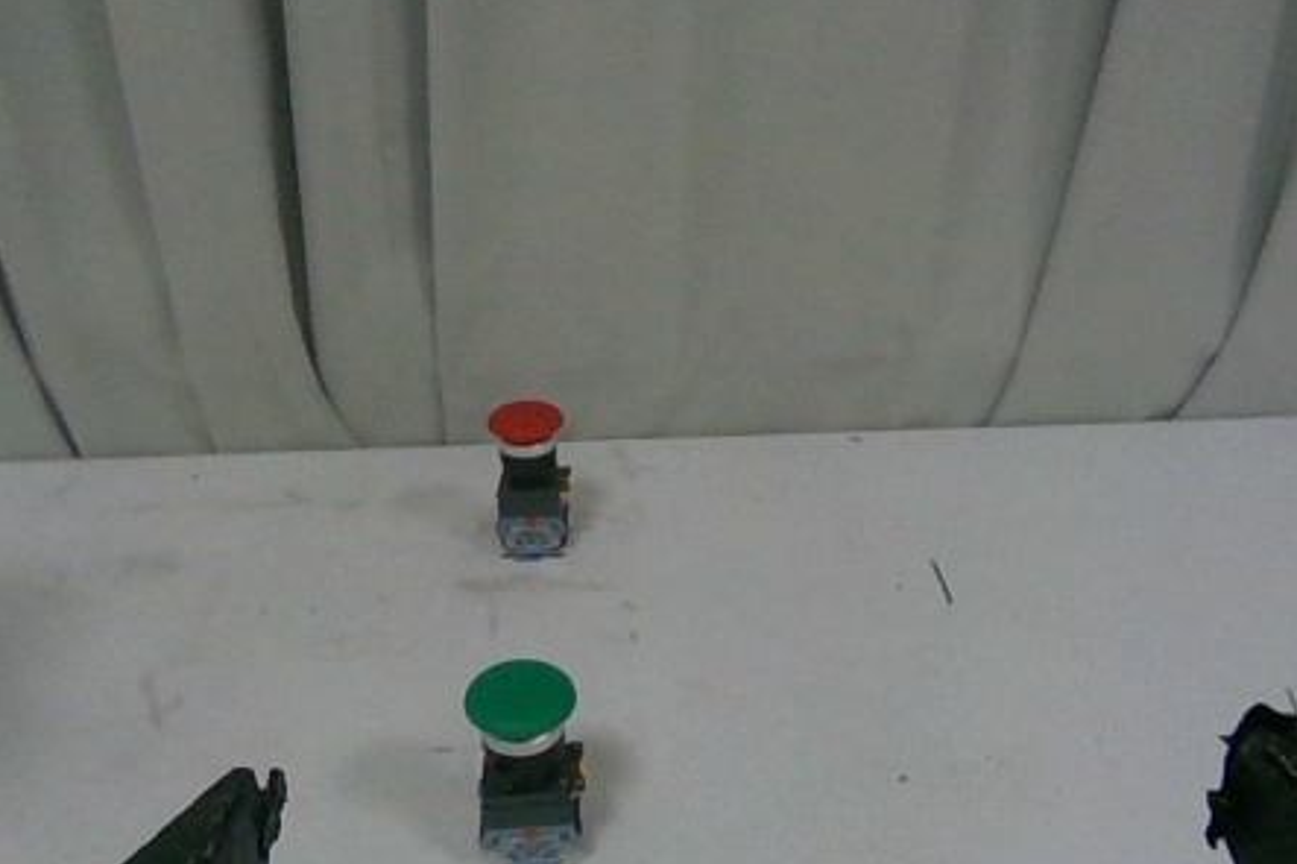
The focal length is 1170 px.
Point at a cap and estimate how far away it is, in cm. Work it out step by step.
Position in the image: (519, 701)
Edges: (466, 707), (572, 707)
Size in pixels = 572 - 466 = 106 px
Actual size: about 3.5 cm
Depth = focal length * actual size / size in pixels = 1170 * 3.5 / 106 = 38.6 cm
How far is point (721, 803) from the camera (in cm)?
45.7
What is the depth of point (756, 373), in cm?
68.9
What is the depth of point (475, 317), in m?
0.656
